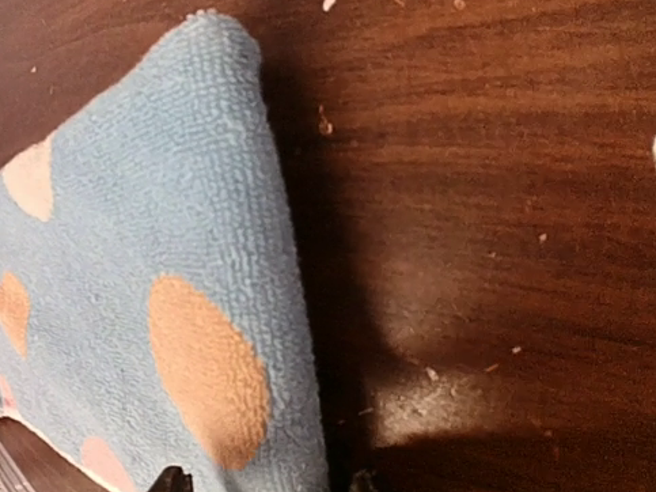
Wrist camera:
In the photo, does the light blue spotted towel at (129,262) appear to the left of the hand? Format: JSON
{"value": true}
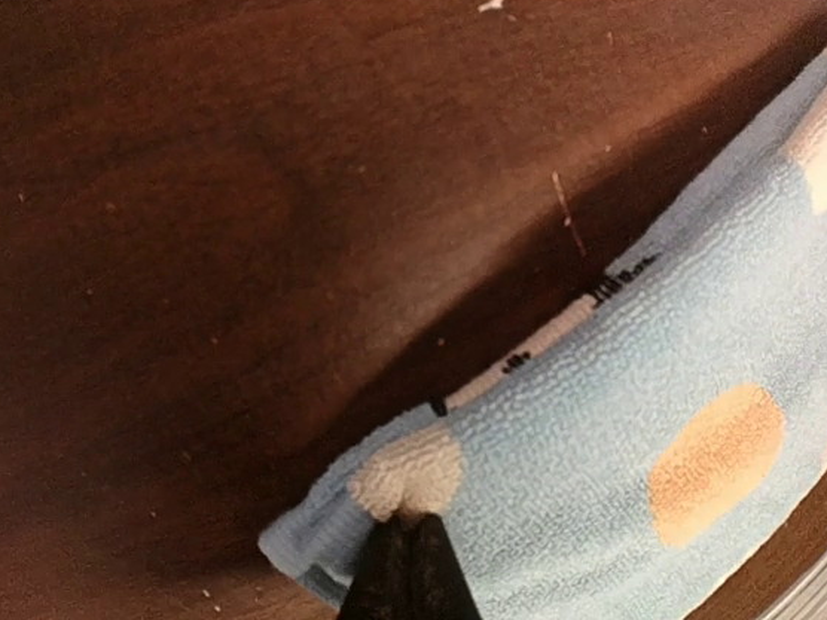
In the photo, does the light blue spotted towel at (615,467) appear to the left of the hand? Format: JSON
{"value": false}
